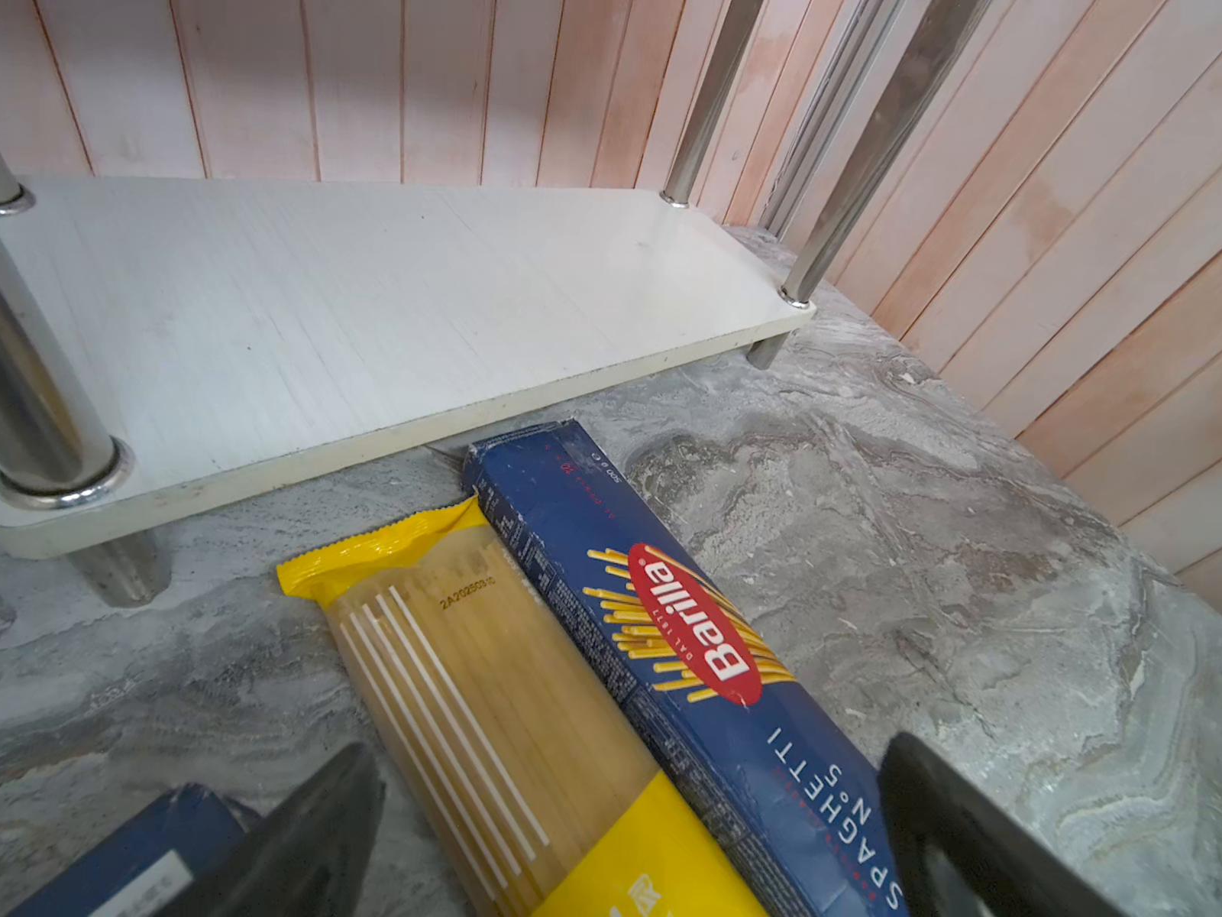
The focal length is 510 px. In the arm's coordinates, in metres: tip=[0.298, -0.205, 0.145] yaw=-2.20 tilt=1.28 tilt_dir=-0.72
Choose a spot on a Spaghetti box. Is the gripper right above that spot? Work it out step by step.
Spaghetti box: pixel (752, 750)
Spot straight below the gripper: (526, 886)
Error right in the picture: about 0.084 m
Error up in the picture: about 0.044 m
Picture right, in the arm's axes = (cos(yaw), sin(yaw)) = (cos(-2.20), sin(-2.20)) = (-0.589, -0.808)
Picture up, in the arm's axes = (-sin(yaw), cos(yaw)) = (0.808, -0.589)
Move = error right * picture right + error up * picture up = 0.084 * (-0.589, -0.808) + 0.044 * (0.808, -0.589) = (-0.014, -0.094) m
New position = tip + move = (0.298, -0.205) + (-0.014, -0.094) = (0.284, -0.299) m
Distance to move = sqrt((-0.014)^2 + (-0.094)^2) = 0.095 m
Lined up (within 0.02 m)? 0.095 >= 0.02, so no
